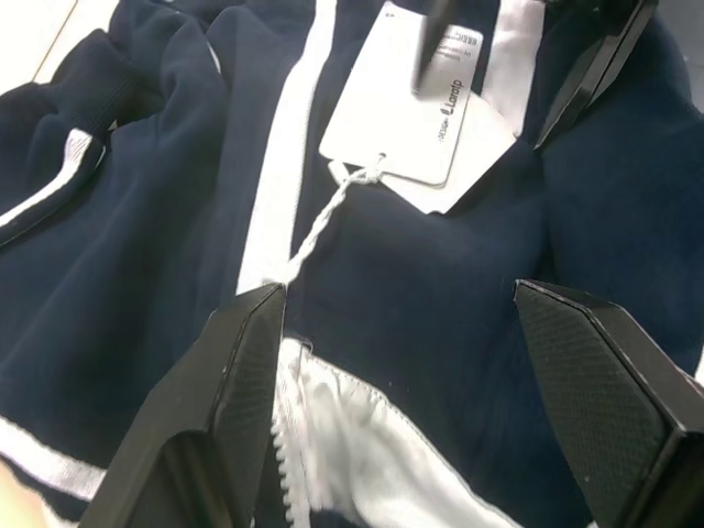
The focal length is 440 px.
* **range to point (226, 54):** 0.186 metres
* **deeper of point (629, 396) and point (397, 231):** Point (397, 231)
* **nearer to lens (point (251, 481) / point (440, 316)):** Point (251, 481)
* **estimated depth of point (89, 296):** 0.121 metres
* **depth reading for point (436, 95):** 0.175 metres
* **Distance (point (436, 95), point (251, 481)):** 0.156 metres
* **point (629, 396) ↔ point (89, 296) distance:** 0.129 metres
